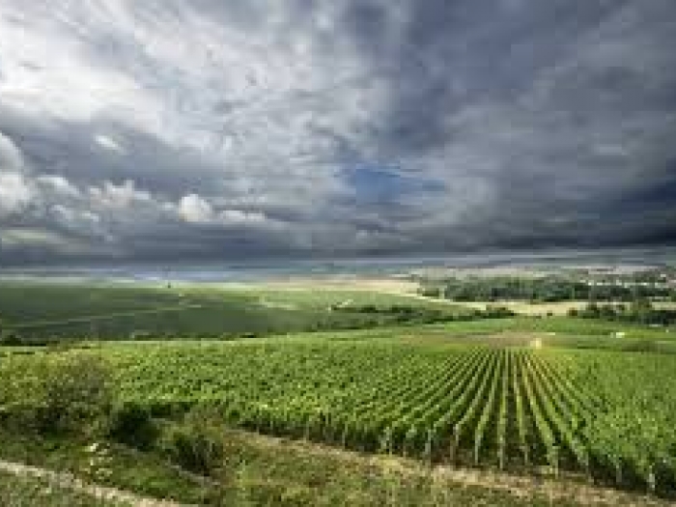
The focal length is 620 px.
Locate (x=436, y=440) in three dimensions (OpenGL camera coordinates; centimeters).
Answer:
(726, -1374, -4553)

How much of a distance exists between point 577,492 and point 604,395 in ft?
104

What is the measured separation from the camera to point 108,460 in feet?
112

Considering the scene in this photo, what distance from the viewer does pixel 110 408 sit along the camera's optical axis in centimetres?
4153

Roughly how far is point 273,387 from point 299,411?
47.8ft

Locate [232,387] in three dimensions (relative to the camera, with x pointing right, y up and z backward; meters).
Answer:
(-11.10, -14.09, -65.19)

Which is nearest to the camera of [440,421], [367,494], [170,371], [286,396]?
[367,494]

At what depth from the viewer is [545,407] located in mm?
60156

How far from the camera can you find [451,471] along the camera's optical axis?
4019 centimetres

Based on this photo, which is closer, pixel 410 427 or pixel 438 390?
pixel 410 427

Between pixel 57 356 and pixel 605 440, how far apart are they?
41819 mm

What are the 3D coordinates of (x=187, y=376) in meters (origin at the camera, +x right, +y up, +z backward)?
(-17.23, -14.07, -71.25)

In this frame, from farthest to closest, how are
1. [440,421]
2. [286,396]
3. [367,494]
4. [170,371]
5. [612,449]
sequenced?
1. [170,371]
2. [286,396]
3. [440,421]
4. [612,449]
5. [367,494]

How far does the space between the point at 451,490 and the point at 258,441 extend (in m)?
16.5

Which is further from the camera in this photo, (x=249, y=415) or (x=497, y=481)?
(x=249, y=415)

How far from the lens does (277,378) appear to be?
72062mm

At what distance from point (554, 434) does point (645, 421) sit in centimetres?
860

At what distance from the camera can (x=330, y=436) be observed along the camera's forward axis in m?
47.8

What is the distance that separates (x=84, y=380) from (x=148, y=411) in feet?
31.8

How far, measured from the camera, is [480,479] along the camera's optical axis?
38.7 metres

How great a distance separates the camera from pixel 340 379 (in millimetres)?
71188

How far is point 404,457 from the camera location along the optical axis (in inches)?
1720

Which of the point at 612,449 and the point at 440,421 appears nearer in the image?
the point at 612,449
